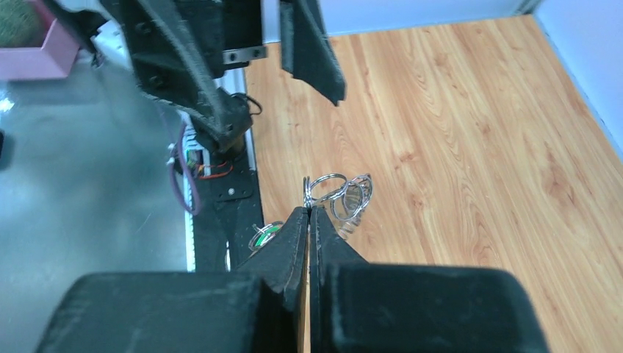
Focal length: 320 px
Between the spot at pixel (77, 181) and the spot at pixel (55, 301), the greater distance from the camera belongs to the spot at pixel (77, 181).
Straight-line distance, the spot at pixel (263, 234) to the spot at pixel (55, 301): 33.3 centimetres.
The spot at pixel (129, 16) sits 17.1 centimetres from the camera.
